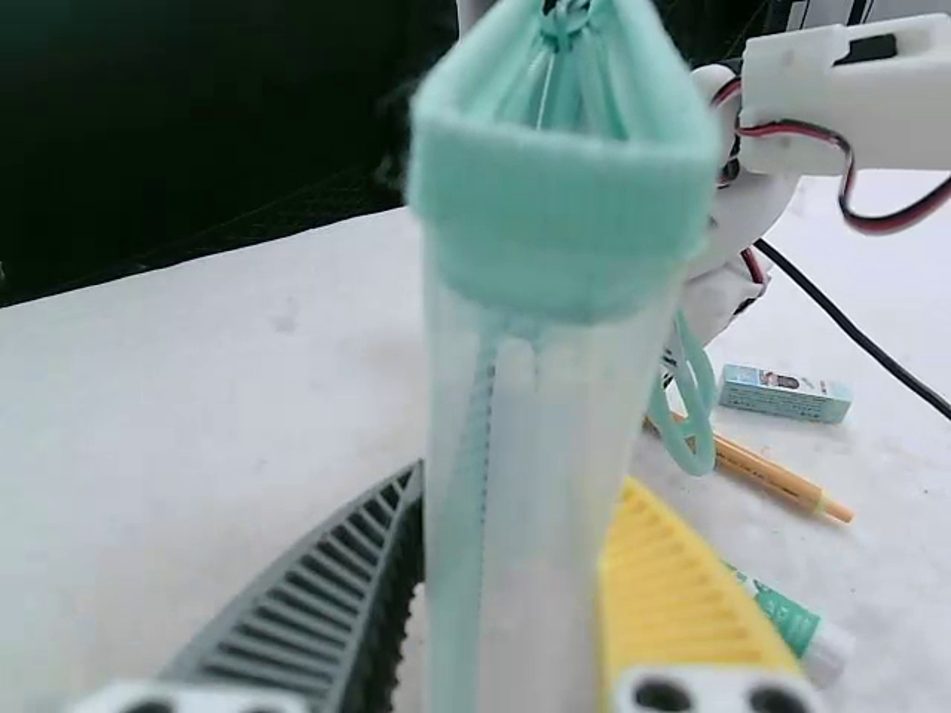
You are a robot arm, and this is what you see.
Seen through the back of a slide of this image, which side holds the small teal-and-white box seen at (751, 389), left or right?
left
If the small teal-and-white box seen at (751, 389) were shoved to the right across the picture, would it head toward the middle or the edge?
the edge
